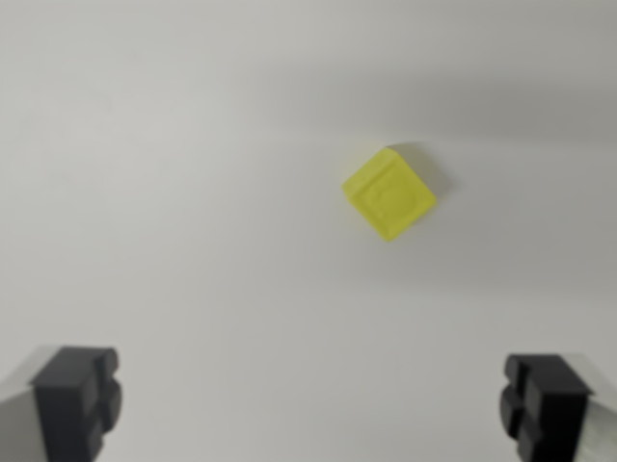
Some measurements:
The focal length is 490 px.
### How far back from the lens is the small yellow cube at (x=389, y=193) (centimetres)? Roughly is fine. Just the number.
40

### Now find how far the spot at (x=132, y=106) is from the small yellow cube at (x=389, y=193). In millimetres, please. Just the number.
236

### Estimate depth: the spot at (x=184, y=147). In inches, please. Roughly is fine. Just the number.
17

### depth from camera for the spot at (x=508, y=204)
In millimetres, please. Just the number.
449

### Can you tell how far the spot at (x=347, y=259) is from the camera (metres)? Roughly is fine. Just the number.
0.46

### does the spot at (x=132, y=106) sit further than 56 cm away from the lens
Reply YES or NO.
NO

